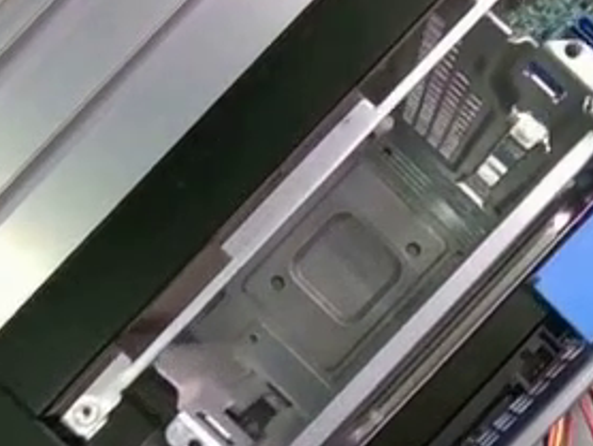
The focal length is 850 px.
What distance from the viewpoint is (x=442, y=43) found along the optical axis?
188 mm

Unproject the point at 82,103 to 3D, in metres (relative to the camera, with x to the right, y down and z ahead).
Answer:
(-0.089, -0.049, 0.368)

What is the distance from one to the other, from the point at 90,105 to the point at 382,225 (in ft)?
0.434

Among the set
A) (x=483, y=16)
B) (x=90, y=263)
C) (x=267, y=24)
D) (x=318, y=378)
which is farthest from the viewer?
(x=267, y=24)

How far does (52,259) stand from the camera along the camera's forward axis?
0.361 meters

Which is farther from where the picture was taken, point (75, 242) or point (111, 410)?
point (75, 242)

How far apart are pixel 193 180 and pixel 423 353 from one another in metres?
0.068

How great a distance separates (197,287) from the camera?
18.5 centimetres

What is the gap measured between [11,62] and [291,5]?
0.120 m

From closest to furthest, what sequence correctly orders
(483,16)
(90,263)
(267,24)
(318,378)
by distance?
(90,263), (483,16), (318,378), (267,24)

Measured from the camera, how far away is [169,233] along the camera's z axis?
180 mm

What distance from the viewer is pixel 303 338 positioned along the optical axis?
347 mm

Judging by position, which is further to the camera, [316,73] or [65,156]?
[65,156]

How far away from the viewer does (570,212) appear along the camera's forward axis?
203mm

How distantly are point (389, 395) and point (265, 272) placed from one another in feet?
0.516

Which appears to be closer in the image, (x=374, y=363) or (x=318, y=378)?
(x=374, y=363)

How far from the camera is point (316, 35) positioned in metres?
0.183

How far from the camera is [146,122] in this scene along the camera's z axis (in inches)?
14.40

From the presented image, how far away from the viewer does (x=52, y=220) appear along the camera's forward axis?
36.3 centimetres

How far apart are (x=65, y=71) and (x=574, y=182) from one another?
0.242m

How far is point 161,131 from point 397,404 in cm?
20.4

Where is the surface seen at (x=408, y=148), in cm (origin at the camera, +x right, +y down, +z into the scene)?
(4.6, -3.0, 34.9)

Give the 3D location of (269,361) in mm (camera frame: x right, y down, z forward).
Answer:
(-11, 57, 346)
